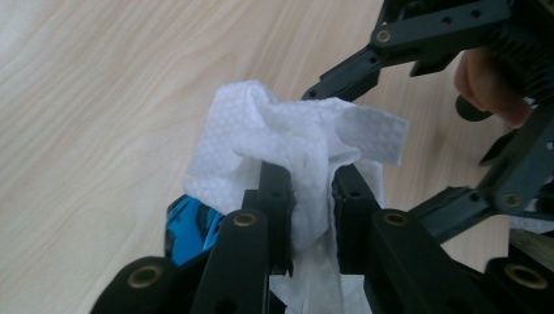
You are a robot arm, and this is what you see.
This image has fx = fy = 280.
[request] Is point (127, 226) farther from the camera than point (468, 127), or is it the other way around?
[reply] point (468, 127)
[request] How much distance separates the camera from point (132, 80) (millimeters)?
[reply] 175
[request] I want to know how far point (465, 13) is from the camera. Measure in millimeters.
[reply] 111
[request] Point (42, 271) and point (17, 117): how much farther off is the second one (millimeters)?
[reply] 20
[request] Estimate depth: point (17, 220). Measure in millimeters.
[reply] 135
